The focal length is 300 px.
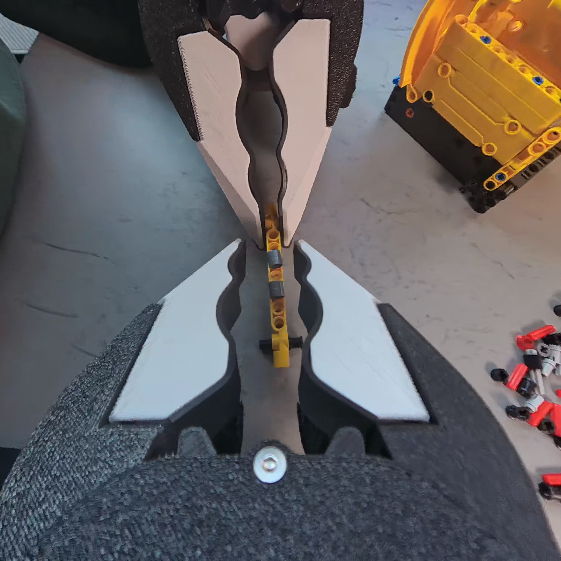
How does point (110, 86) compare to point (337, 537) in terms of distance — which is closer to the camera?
point (337, 537)

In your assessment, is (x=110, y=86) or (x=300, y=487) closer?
(x=300, y=487)

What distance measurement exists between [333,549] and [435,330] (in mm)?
156

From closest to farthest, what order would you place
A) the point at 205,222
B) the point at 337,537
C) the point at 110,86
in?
the point at 337,537
the point at 205,222
the point at 110,86

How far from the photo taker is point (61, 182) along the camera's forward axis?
188 millimetres

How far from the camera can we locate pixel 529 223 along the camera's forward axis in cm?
20.1

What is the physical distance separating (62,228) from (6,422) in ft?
0.355

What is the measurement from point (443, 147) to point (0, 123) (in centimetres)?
26.3

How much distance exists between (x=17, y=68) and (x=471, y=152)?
318 mm

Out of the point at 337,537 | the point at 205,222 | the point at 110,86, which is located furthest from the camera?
the point at 110,86

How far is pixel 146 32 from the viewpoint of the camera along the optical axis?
0.394 ft

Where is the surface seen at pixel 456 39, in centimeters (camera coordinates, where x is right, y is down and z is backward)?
(9.0, -12.5, -15.2)

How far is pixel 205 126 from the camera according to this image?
5.33 inches

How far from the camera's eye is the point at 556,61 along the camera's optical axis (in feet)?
0.558

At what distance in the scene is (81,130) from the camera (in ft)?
0.658

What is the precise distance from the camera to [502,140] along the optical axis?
0.534 feet

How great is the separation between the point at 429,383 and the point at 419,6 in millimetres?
337

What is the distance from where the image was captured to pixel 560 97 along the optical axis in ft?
0.441

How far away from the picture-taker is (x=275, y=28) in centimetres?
14.1

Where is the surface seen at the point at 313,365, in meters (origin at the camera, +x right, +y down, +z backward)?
(0.008, 0.021, -0.075)

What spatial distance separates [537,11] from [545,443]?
0.754 ft

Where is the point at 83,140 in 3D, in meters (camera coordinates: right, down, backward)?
(-0.136, -0.097, -0.198)

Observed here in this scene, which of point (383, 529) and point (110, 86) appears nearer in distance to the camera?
point (383, 529)
